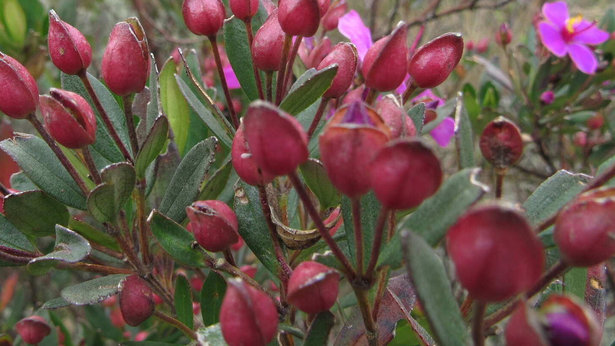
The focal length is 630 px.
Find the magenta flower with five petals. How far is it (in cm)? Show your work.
Position in the image: (570, 36)
Endpoints: (541, 8), (598, 62)
Size in pixels = sqrt((598 - 541)**2 + (62 - 8)**2) = 79 px
True size ~ 3.0 cm
Depth = focal length * true size / size in pixels = 630 * 3.0 / 79 = 23.9 cm
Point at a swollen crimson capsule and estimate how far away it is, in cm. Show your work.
Position in the image: (495, 252)
Endpoints: (469, 211), (521, 292)
Size in pixels = sqrt((521 - 469)**2 + (292 - 211)**2) = 96 px
True size ~ 1.1 cm
Depth = focal length * true size / size in pixels = 630 * 1.1 / 96 = 7.2 cm
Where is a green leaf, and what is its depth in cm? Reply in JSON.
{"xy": [437, 299], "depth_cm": 8.2}
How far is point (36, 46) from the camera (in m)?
0.236
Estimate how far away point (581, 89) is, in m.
0.244
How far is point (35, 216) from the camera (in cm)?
11.5
